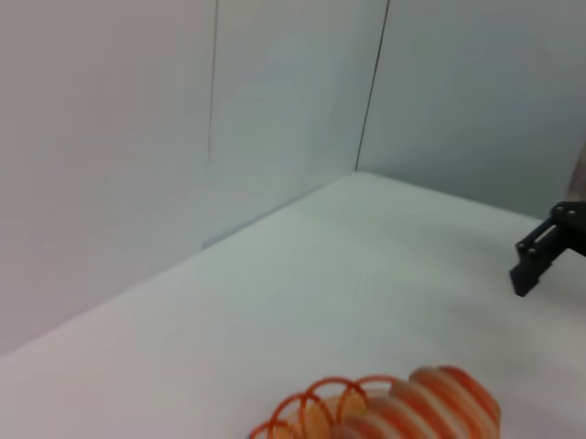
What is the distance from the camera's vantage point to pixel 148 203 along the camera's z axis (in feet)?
1.680

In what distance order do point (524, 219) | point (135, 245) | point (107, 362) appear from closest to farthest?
point (107, 362)
point (135, 245)
point (524, 219)

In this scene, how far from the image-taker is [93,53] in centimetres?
40.9

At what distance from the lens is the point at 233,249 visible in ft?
2.050

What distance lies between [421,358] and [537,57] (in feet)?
1.714

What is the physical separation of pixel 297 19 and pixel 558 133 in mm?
431

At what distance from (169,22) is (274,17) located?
0.540 feet

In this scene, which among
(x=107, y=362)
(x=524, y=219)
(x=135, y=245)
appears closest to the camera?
(x=107, y=362)

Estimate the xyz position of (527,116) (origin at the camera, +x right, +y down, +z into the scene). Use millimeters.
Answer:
(351, -154, 821)

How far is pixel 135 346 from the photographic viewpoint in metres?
0.450

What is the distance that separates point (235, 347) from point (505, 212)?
541mm

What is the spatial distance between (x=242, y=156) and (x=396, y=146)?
0.370 m

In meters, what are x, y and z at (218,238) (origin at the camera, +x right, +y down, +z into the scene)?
(-0.078, 0.018, 0.635)

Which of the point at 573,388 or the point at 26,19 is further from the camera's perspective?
the point at 573,388

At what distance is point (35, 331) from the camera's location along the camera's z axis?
17.39 inches

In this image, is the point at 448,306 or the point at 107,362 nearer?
the point at 107,362

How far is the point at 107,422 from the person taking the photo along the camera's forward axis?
0.374 metres

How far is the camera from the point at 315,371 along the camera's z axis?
0.448 metres

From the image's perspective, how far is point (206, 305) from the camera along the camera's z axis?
516 millimetres

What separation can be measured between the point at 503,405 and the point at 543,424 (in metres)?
0.030

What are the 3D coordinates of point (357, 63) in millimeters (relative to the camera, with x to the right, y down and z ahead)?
(103, -232, 817)

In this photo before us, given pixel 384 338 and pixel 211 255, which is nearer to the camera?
pixel 384 338

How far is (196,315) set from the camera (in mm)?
499
